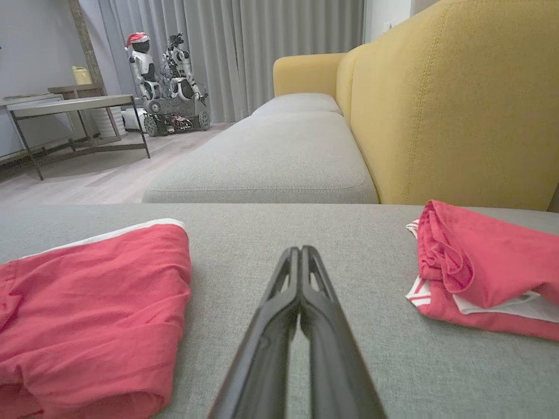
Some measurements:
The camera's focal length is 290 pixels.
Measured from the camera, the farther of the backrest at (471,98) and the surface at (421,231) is the backrest at (471,98).
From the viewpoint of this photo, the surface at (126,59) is 139.6 inches away.
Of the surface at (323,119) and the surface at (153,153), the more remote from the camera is the surface at (153,153).
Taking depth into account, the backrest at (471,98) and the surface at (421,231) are 12.1 inches apart.
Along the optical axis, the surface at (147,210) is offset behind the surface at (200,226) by 3.1 inches.
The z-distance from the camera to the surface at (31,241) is 15.4 inches.
